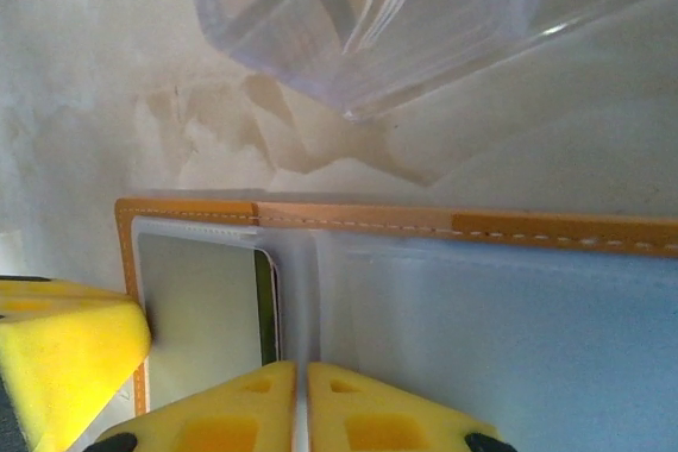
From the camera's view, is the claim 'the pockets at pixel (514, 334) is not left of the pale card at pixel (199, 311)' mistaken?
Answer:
No
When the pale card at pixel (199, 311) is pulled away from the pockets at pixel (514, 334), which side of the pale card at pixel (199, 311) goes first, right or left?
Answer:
Left
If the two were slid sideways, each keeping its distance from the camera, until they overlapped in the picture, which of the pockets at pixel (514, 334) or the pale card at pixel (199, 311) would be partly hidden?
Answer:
The pale card
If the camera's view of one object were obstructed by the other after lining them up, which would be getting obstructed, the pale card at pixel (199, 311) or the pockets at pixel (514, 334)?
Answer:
The pale card
